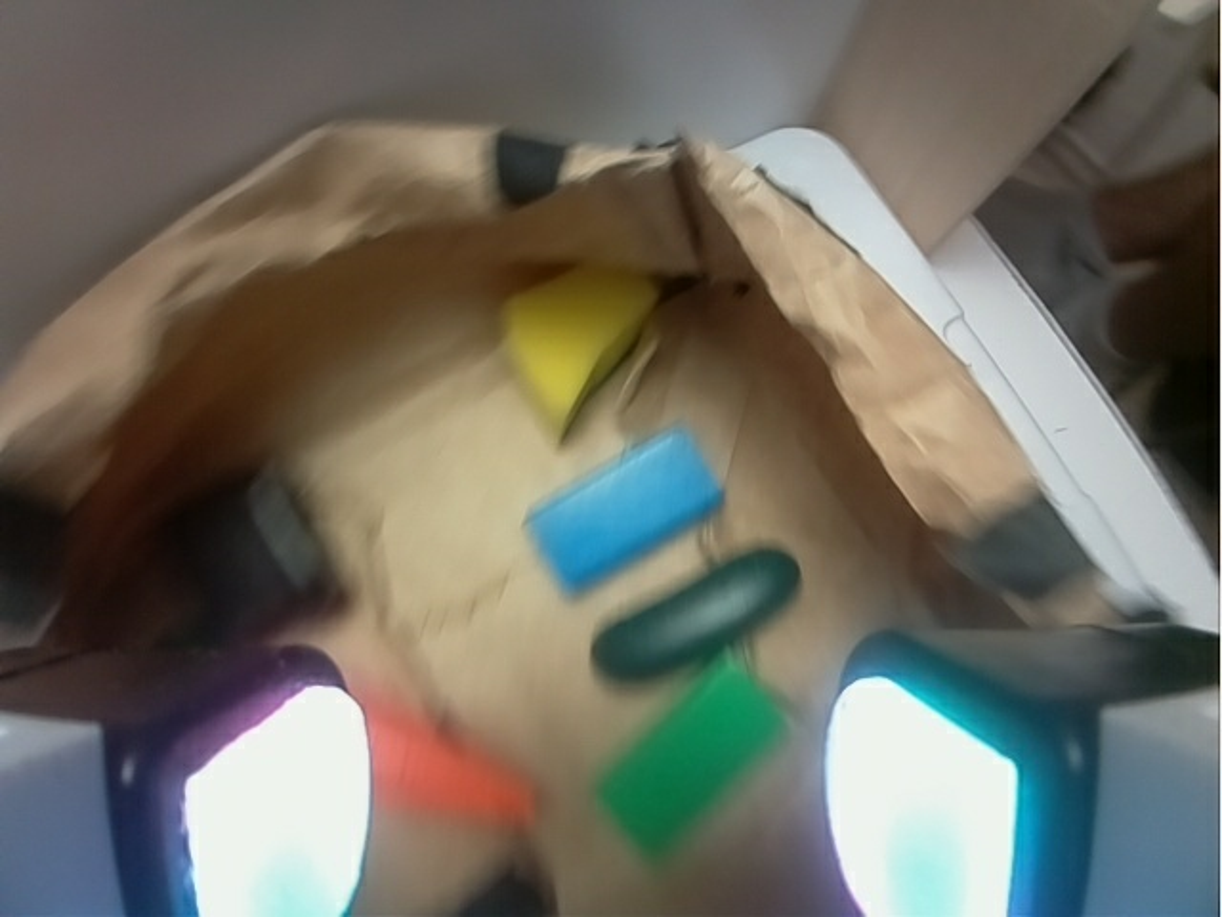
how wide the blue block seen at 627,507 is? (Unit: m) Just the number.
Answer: 0.030
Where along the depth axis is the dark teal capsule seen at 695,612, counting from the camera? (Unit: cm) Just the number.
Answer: 18.4
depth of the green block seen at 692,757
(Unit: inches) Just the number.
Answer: 7.0
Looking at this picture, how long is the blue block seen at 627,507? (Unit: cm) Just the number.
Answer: 5.9
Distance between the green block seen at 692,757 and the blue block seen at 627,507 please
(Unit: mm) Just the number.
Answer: 75
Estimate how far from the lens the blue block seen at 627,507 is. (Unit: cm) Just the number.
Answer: 19.6
